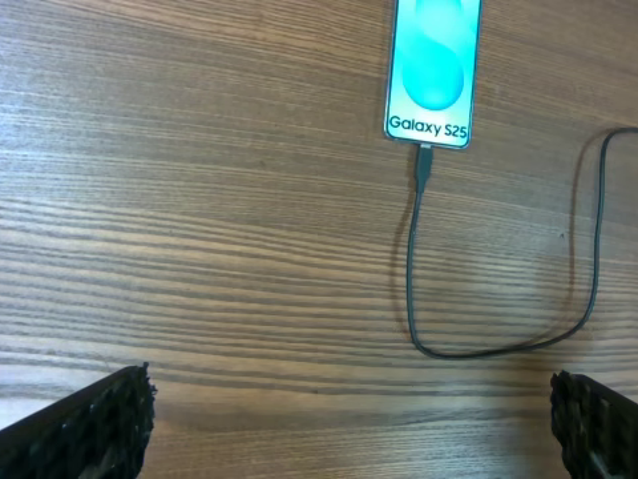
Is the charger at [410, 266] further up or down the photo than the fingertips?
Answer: up
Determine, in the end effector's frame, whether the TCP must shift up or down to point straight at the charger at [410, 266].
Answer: down
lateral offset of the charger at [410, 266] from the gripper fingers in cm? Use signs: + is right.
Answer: +3.9
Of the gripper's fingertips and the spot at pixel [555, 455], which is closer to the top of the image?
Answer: the gripper's fingertips
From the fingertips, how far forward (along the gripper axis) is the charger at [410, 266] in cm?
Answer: 22.5
